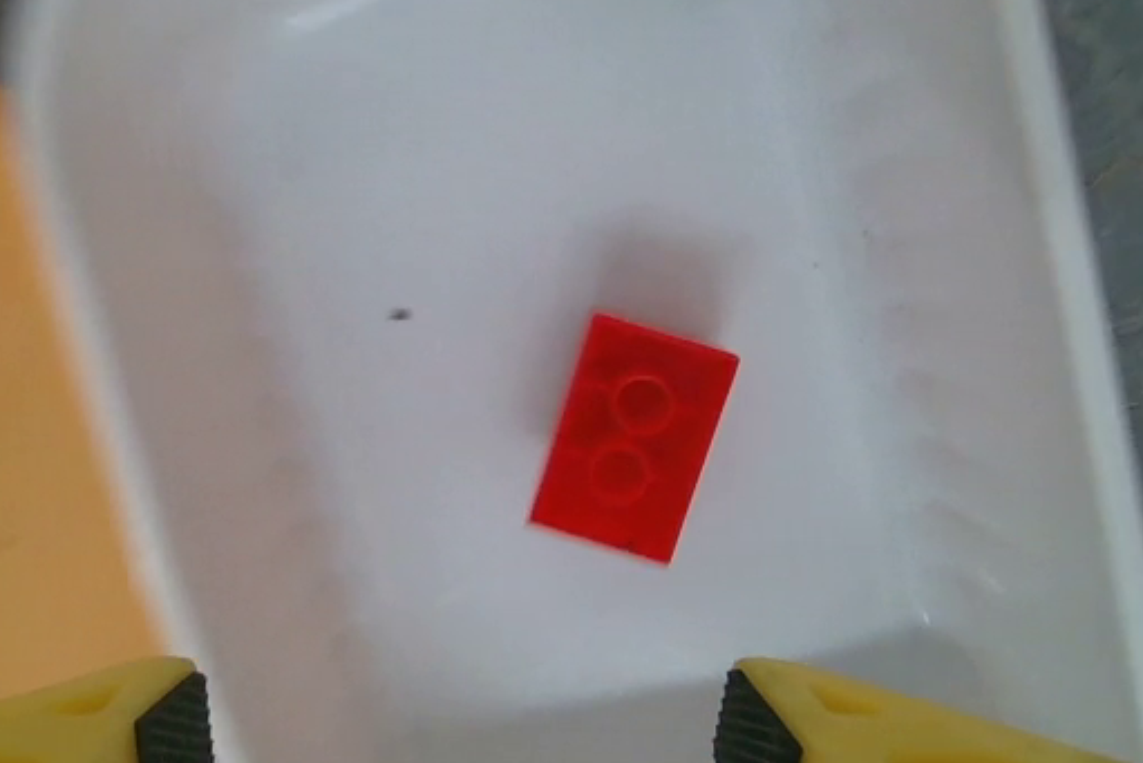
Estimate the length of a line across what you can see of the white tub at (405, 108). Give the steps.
Actual span ≈ 20.0 cm
Edges: (104, 440), (1090, 249)
Apparent span = √((1090 - 104)² + (440 - 249)²) = 1004 px
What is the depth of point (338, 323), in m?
0.211
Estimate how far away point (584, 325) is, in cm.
20.4
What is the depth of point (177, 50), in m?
0.171
